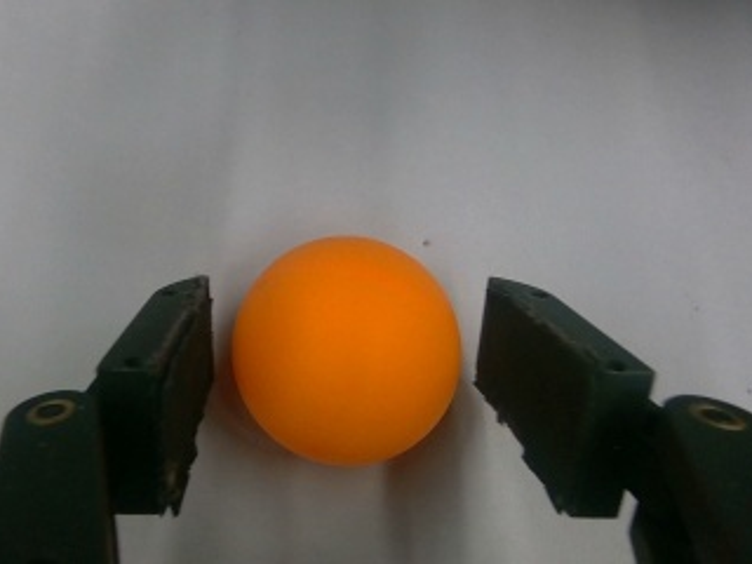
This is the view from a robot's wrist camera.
The real width of the orange ball is roughly 3.8 centimeters.
From where the picture was taken, the orange ball is about 8.0 centimeters away.
